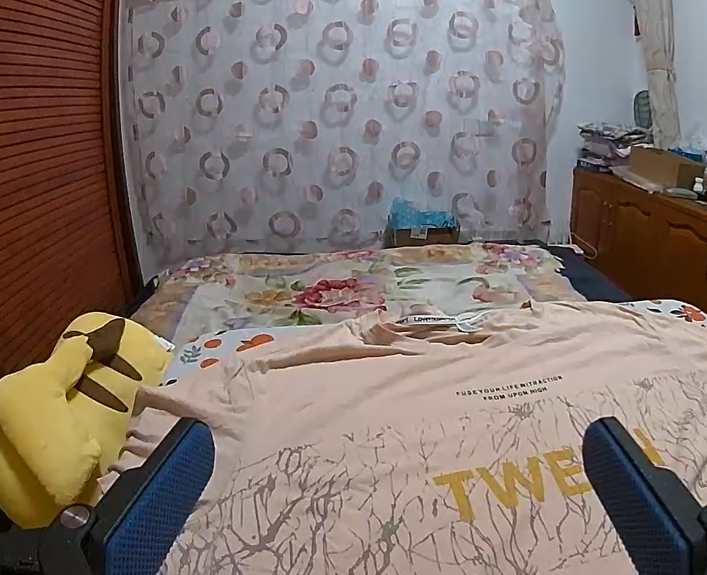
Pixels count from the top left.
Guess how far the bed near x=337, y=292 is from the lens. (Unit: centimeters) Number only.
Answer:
127.3
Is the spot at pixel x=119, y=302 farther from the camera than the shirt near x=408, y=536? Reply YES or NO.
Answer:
YES
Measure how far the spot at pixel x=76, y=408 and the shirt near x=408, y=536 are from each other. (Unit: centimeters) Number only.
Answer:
49.5
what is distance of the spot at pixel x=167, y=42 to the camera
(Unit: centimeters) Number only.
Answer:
185.7
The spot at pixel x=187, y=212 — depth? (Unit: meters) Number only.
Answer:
2.186
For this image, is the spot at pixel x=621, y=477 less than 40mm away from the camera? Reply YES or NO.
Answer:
NO
